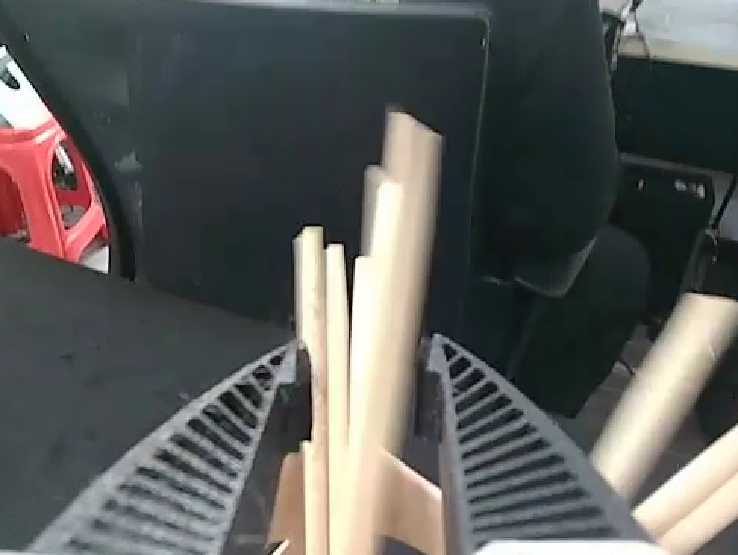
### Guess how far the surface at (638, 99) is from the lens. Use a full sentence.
In camera coordinates, the surface at (638, 99) has a depth of 154.3 cm.

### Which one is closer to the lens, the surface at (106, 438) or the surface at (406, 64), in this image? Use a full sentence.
Of the surface at (106, 438) and the surface at (406, 64), nearest the camera position is the surface at (106, 438).

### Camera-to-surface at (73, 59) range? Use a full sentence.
The surface at (73, 59) lies at roughly 60.2 cm from the camera.

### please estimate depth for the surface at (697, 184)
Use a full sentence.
The estimated depth of the surface at (697, 184) from the camera is 154.7 cm.

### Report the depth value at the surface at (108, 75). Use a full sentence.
Along the camera's viewing axis, the surface at (108, 75) is 60.3 cm out.

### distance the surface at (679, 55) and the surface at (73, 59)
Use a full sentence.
distance from the surface at (679, 55) to the surface at (73, 59) is roughly 116.4 cm

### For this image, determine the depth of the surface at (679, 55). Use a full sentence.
The surface at (679, 55) has a depth from the camera of 133.7 cm.

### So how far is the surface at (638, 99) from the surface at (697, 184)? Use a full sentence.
Taking depth into account, the surface at (638, 99) and the surface at (697, 184) are 23.1 cm apart.

